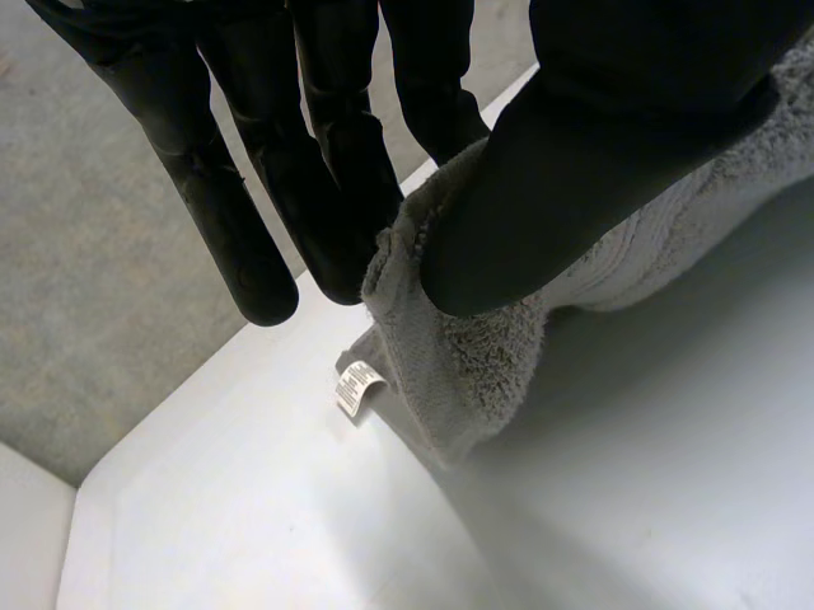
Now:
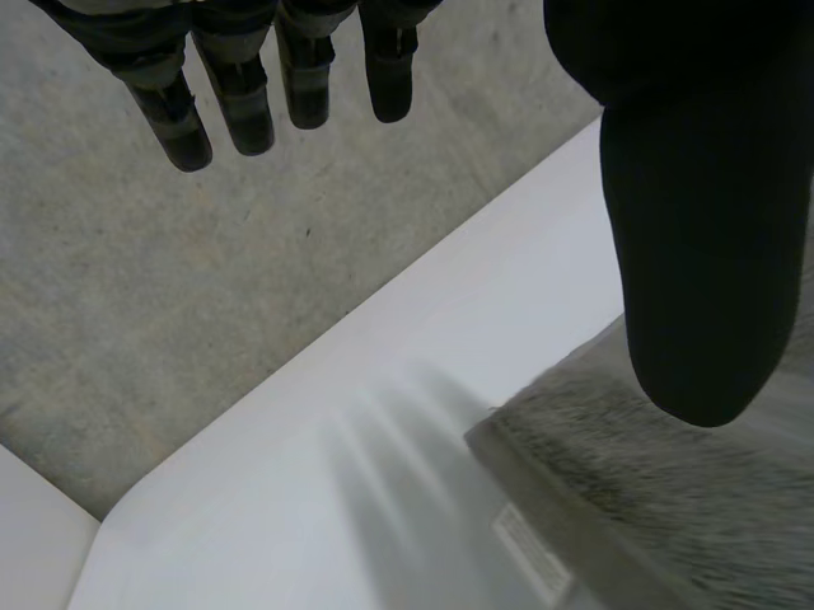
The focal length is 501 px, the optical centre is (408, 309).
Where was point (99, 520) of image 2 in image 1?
[76, 487]
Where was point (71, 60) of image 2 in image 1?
[23, 134]
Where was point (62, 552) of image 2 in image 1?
[54, 507]
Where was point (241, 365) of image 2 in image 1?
[179, 357]
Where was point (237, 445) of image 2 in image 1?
[184, 412]
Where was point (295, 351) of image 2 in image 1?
[222, 342]
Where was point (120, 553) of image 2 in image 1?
[103, 498]
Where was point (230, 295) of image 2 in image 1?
[166, 304]
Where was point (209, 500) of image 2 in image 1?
[168, 449]
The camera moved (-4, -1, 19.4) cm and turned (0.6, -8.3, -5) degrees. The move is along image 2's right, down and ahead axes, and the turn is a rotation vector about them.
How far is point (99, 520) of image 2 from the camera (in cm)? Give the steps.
Match in image 1: (76, 487)
Lens distortion: small
Without the rotation = (76, 487) rotated by (-0.6, 8.3, 5) degrees = (158, 454)
Shift in y = 454 - 520 = -66 px
Pixels from centre = 454 - 309 = 145 px
Depth = (focal length * move down - pixels from centre * move ahead) / shift = (501 * (-1) - 145 * 19.4) / (-66) = (-501 - 2813) / (-66) = -3314 / (-66) = 50.2 cm
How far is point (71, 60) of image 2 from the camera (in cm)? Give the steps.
Match in image 1: (23, 134)
Lens distortion: small
Without the rotation = (23, 134) rotated by (-0.6, 8.3, 5) degrees = (143, 128)
Shift in x = 143 - 71 = 72 px
Pixels from centre = 143 - 408 = -265 px
Depth = (focal length * move right - pixels from centre * move ahead) / shift = (501 * (-4) - (-265) * 19.4) / 72 = (-2004 - (-5141)) / 72 = 3137 / 72 = 43.6 cm
